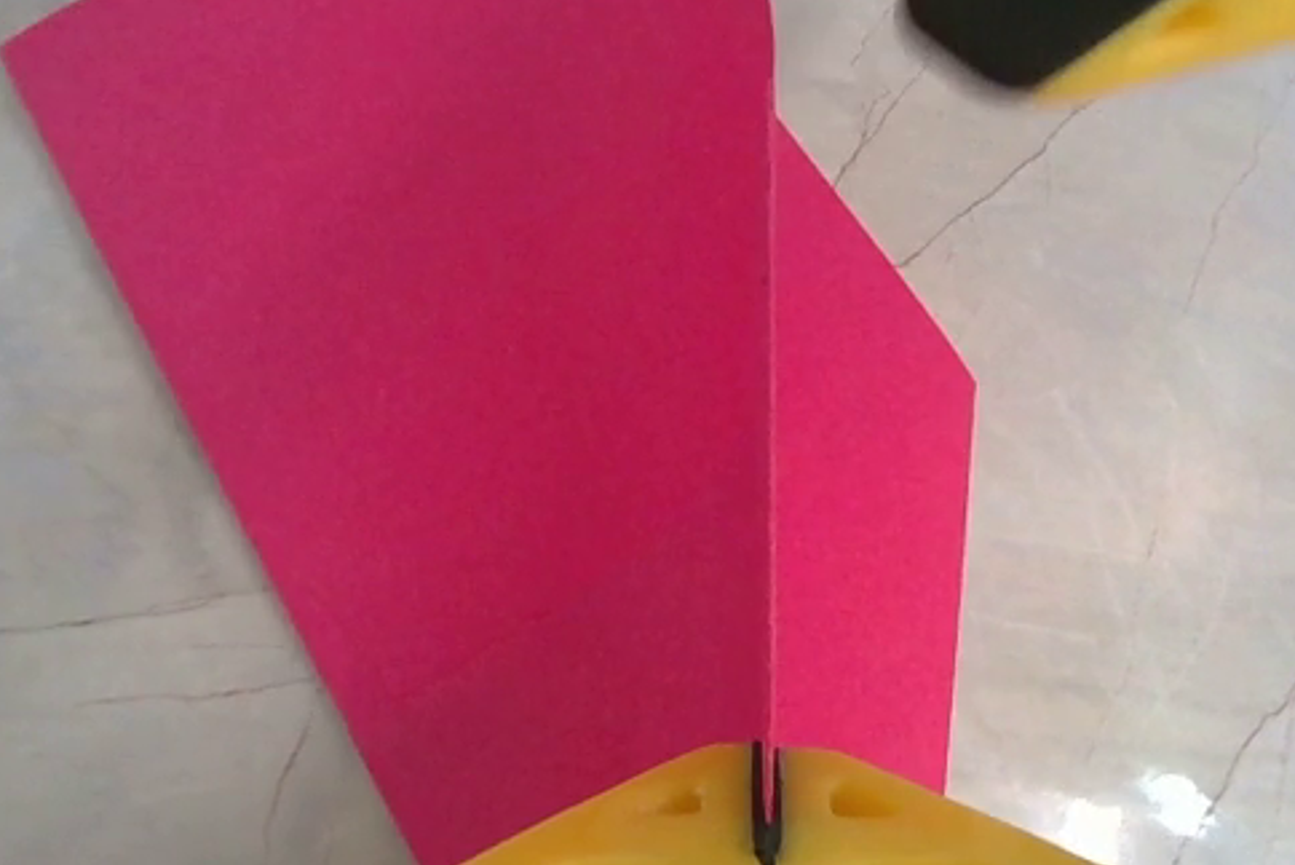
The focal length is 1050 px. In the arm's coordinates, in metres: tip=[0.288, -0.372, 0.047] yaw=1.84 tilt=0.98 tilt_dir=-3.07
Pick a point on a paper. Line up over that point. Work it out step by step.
Paper: pixel (410, 148)
Spot straight below the gripper: (700, 845)
Error right in the picture: about -0.043 m
Error up in the picture: about 0.085 m
Picture right, in the arm's axes = (cos(yaw), sin(yaw)) = (cos(1.84), sin(1.84)) = (-0.266, 0.964)
Picture up, in the arm's axes = (-sin(yaw), cos(yaw)) = (-0.964, -0.266)
Move = error right * picture right + error up * picture up = -0.043 * (-0.266, 0.964) + 0.085 * (-0.964, -0.266) = (-0.071, -0.064) m
Goal = tip + move = (0.288, -0.372) + (-0.071, -0.064) = (0.217, -0.436) m
Distance to move = sqrt((-0.071)^2 + (-0.064)^2) = 0.096 m
Lined up to begin with (within 0.02 m)? 0.096 >= 0.02, so no
